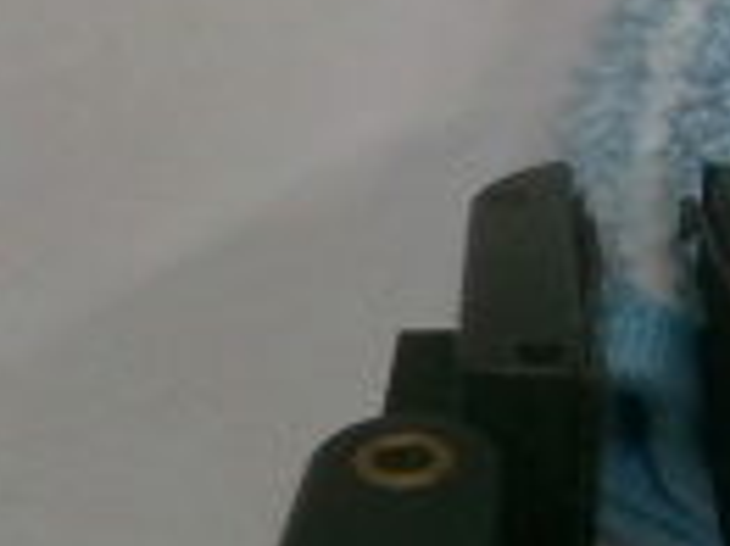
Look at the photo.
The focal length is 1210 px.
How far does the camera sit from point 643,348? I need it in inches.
Approximately 3.6 in
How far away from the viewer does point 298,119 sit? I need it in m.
Approximately 0.131 m
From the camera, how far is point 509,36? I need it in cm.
Approximately 13.5 cm
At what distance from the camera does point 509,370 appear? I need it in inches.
Approximately 2.9 in
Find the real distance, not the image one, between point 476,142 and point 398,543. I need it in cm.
Approximately 7.4 cm
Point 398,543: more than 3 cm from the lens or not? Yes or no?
Yes
